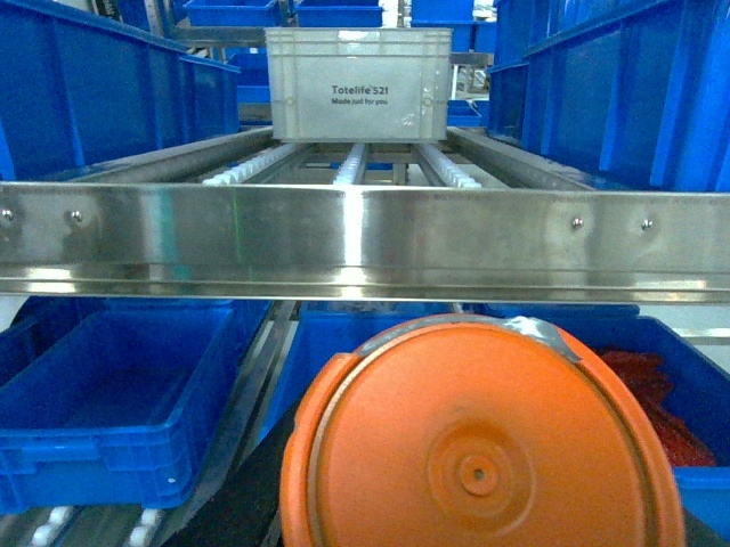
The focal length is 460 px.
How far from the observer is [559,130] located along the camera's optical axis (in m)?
0.64

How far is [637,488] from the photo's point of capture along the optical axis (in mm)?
62

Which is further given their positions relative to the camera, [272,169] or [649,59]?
[272,169]

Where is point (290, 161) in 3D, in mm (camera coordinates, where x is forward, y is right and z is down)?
(894, -164, -243)

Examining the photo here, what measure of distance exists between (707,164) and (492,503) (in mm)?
411

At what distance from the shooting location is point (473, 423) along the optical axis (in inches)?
2.54

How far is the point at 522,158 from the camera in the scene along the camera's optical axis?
0.57m

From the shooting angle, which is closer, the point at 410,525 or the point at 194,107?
the point at 410,525

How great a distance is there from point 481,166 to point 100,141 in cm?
55.0

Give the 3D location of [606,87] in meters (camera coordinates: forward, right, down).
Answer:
(0.492, 0.251, -0.215)

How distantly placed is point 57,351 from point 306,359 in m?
0.47

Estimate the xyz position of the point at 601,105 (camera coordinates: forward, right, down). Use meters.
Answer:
(0.505, 0.253, -0.200)

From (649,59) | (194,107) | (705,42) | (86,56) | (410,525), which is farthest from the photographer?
(194,107)

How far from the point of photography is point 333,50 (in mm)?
930

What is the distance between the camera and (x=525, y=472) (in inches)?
2.52

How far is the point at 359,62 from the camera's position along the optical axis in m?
0.94

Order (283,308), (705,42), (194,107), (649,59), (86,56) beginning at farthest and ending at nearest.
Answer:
(283,308), (194,107), (86,56), (649,59), (705,42)

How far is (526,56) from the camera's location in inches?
28.76

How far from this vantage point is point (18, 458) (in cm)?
65.8

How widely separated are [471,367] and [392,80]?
3.249ft

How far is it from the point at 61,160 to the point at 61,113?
47mm

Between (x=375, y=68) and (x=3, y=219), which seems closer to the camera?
(x=3, y=219)
